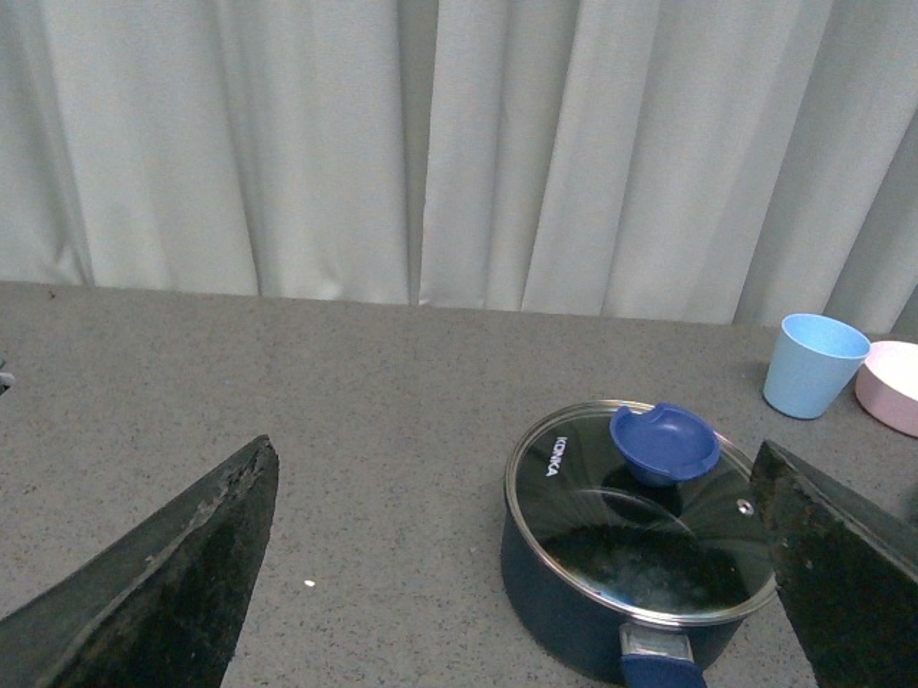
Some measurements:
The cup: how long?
10.3 centimeters
